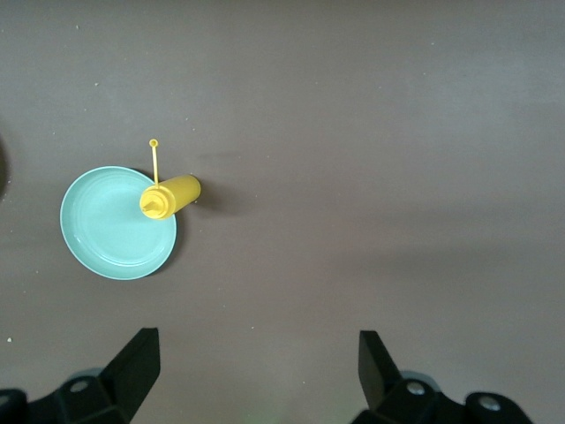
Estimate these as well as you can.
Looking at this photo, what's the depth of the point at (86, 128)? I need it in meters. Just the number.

0.571

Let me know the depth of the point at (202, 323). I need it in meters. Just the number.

0.632

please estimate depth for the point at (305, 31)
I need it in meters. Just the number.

0.533

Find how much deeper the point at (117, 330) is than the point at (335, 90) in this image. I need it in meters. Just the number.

0.093

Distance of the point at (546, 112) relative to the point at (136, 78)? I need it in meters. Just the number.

0.666

